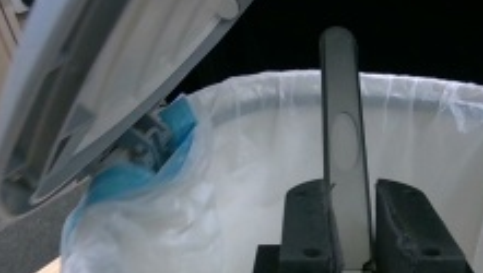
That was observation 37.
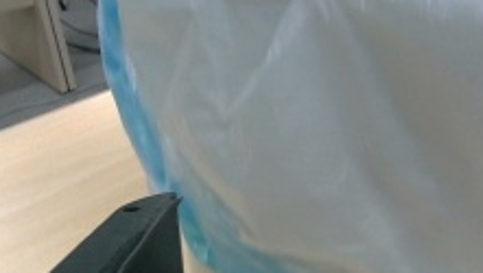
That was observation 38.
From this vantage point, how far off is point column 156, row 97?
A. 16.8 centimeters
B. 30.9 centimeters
A
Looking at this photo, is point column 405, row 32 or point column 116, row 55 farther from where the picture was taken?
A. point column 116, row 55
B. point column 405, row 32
A
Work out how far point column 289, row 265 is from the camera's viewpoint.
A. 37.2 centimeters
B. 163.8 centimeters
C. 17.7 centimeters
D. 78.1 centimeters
C
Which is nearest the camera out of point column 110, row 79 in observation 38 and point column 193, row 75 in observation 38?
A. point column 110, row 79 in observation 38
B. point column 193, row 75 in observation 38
B
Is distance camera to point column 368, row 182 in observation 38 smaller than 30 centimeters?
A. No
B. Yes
B
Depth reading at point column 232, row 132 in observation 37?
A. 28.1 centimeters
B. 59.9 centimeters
A
